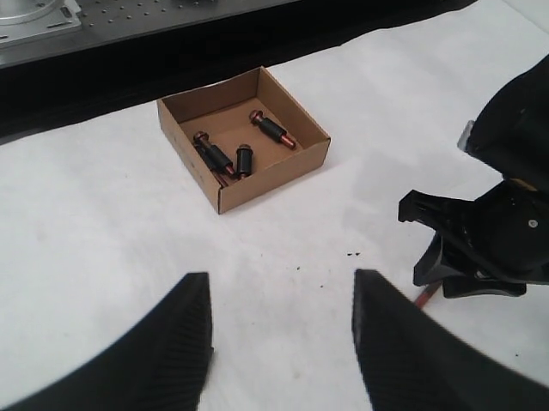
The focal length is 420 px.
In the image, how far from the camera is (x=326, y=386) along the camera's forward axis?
1.247 feet

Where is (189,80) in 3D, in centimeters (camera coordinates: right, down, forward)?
(-12.4, -18.3, 61.1)

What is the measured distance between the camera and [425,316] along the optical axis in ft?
0.299

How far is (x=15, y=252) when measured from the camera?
418mm

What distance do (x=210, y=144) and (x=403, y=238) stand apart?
0.247 meters

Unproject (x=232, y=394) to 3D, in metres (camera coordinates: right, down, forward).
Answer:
(-0.035, 0.159, 0.368)

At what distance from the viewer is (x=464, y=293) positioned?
0.363 metres

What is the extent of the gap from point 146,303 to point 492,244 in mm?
298

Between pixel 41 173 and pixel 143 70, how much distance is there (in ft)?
0.662

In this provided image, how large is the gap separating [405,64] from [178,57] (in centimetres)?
34.8

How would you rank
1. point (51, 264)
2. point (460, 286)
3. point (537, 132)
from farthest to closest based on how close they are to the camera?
point (51, 264) > point (460, 286) > point (537, 132)

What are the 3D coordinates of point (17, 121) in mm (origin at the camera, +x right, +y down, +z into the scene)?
(-320, -105, 531)

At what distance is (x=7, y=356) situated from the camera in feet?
1.199

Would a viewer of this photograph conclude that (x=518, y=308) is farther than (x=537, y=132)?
Yes

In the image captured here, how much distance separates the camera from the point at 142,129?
524mm

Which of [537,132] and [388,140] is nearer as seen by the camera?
[537,132]

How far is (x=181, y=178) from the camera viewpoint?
19.22 inches

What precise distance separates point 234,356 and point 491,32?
0.700 m

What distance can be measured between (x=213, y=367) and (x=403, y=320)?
0.323 m

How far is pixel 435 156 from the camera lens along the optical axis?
554 millimetres

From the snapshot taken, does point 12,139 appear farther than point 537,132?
Yes

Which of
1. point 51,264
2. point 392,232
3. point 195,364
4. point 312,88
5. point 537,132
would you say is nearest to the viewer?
point 195,364

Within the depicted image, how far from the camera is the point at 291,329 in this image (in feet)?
1.326
